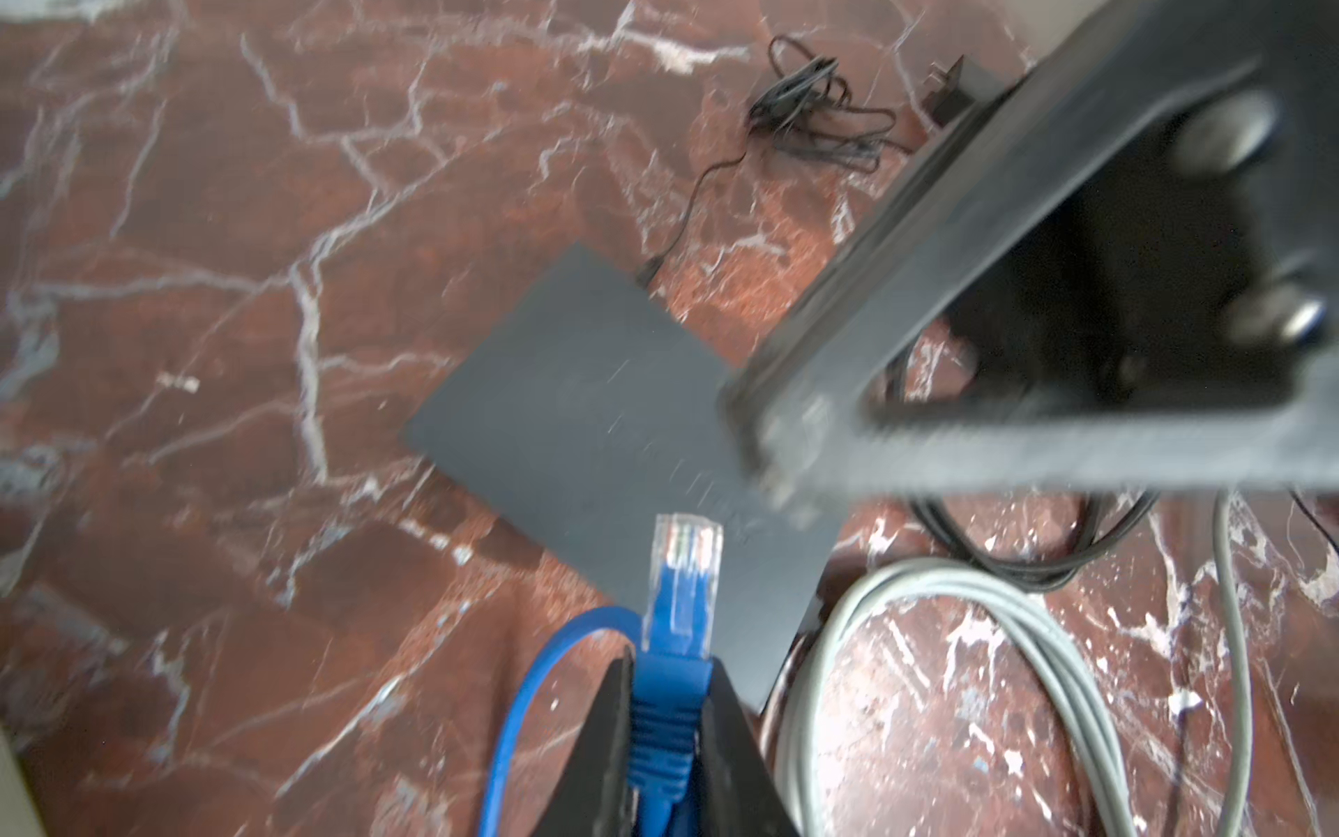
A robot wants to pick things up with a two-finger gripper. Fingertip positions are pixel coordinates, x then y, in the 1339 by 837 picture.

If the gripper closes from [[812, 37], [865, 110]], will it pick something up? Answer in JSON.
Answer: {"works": false, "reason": "slips"}

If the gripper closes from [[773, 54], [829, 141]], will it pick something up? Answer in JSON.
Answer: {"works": true}

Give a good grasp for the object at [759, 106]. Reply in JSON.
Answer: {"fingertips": [[781, 73], [819, 123]]}

